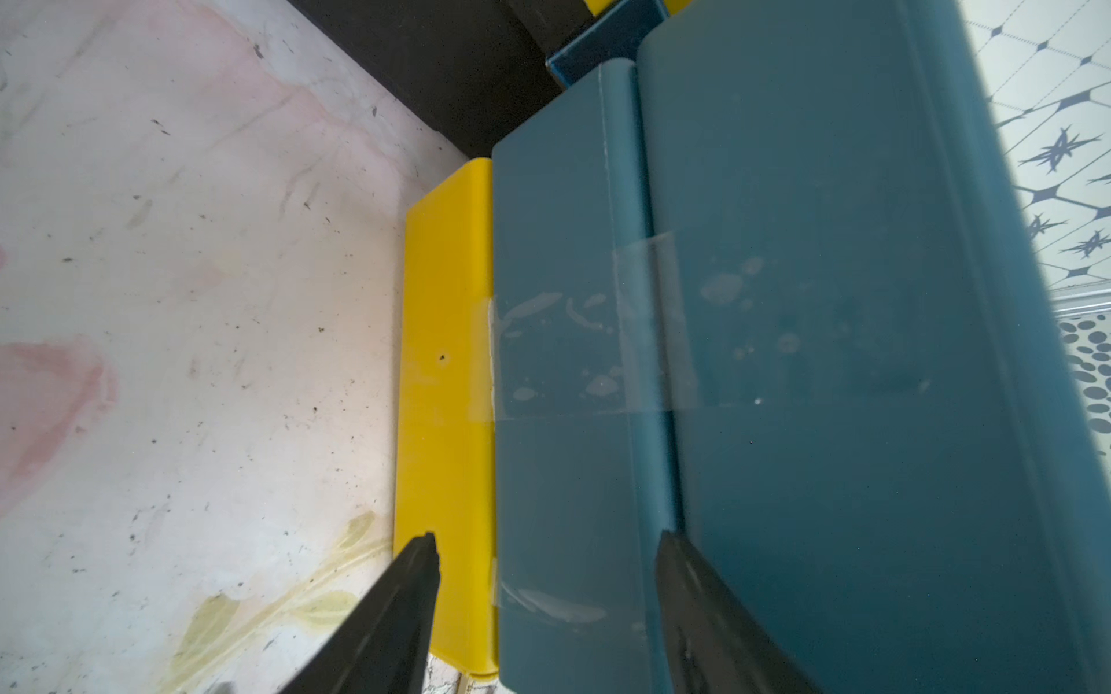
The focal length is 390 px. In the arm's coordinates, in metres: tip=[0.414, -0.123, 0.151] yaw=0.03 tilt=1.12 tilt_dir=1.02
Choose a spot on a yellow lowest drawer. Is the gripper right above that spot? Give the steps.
Yellow lowest drawer: pixel (445, 410)
Going straight down, the gripper lands at: (328, 533)
Error right in the image: about 0.020 m
Error up in the image: about 0.048 m
Image right, in the arm's axes = (cos(yaw), sin(yaw)) = (cos(0.03), sin(0.03)) = (1.000, 0.030)
Image up, in the arm's axes = (-sin(yaw), cos(yaw)) = (-0.030, 1.000)
Move = error right * image right + error up * image up = 0.020 * (1.000, 0.030) + 0.048 * (-0.030, 1.000) = (0.019, 0.049) m
Goal = tip + move = (0.414, -0.123) + (0.019, 0.049) = (0.433, -0.074) m
Length of the move = sqrt(0.019^2 + 0.049^2) = 0.053 m
Lined up (within 0.02 m)? 0.053 >= 0.02, so no
